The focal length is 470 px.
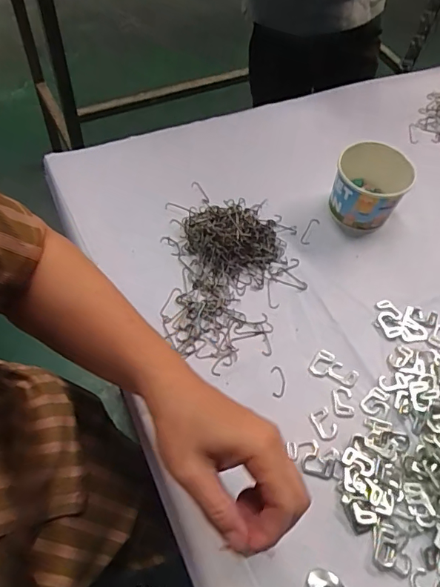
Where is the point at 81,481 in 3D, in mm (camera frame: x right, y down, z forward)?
(-149, 203, 506)

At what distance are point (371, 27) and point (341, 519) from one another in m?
1.117

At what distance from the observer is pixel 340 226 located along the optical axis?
0.616 m

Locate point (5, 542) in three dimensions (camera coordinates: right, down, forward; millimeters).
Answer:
(-172, 199, 376)

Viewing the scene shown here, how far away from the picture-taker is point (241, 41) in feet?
6.446

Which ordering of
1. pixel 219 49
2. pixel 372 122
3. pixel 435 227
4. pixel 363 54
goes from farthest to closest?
pixel 219 49, pixel 363 54, pixel 372 122, pixel 435 227

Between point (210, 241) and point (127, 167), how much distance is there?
0.203 metres

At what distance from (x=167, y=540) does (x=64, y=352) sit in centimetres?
38.7

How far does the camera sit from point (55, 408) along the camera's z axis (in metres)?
0.501

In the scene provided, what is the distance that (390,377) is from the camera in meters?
0.498

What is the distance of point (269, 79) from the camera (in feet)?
4.455

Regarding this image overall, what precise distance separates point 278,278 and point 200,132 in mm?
283

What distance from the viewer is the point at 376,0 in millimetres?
1059

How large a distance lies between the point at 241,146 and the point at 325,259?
9.32 inches

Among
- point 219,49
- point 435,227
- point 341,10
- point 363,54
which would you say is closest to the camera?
point 435,227

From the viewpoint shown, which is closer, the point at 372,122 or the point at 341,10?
the point at 372,122

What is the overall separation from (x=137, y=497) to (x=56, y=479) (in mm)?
128

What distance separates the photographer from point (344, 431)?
46.4 centimetres

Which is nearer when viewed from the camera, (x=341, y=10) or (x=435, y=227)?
(x=435, y=227)

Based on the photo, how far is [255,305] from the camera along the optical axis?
1.762 ft

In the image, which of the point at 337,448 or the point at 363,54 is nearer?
the point at 337,448

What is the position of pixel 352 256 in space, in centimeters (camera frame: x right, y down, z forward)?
(16.7, -4.7, 59.2)

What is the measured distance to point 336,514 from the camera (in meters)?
0.424
